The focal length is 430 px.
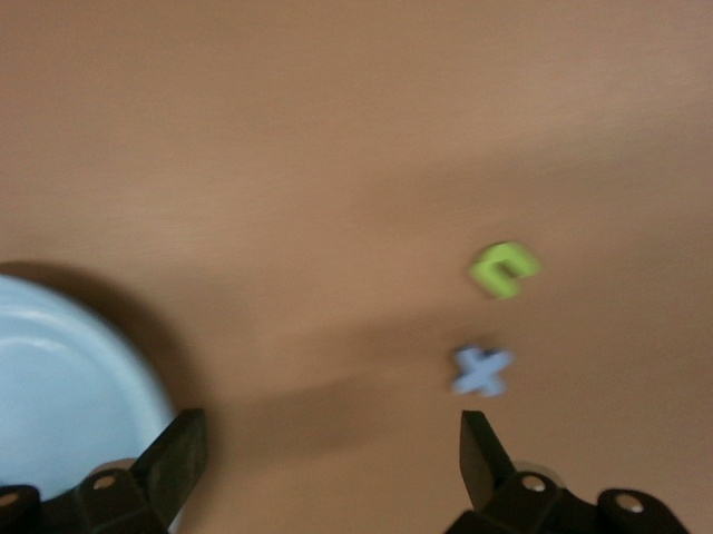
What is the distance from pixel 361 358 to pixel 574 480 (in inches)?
5.40

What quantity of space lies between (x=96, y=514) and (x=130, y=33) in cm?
21.0

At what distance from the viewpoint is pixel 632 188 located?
21.3 centimetres

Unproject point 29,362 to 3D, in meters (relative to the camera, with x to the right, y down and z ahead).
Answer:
(-0.177, 0.048, 0.229)

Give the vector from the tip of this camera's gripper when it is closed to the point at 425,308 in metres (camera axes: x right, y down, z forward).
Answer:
(0.044, -0.043, 0.060)

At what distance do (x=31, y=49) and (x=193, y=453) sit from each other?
8.26 inches

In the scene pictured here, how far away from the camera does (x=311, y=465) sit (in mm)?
240

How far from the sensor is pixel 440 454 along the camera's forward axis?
237 millimetres

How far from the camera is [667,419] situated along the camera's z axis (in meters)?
0.231

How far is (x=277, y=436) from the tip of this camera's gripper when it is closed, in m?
0.086

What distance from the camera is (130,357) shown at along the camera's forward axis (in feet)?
0.681

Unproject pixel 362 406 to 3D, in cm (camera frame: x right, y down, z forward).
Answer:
(0.1, 7.3, 23.4)

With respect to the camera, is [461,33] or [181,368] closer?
[461,33]

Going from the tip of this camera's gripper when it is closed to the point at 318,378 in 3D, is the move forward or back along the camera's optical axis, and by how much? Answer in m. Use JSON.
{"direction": "forward", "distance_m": 0.068}

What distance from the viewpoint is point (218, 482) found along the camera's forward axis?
0.243m

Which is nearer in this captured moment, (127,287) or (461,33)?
(461,33)

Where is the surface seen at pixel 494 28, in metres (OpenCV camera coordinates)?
(0.063, -0.116, 0.203)

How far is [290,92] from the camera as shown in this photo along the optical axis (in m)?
0.209

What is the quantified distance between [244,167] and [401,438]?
6.54 inches

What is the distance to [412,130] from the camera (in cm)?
21.1

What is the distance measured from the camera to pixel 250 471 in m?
0.241

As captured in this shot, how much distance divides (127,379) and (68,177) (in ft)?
0.354

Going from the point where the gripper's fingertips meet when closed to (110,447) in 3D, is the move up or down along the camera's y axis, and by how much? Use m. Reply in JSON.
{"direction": "down", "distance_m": 0.034}

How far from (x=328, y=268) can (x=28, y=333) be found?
0.162 meters
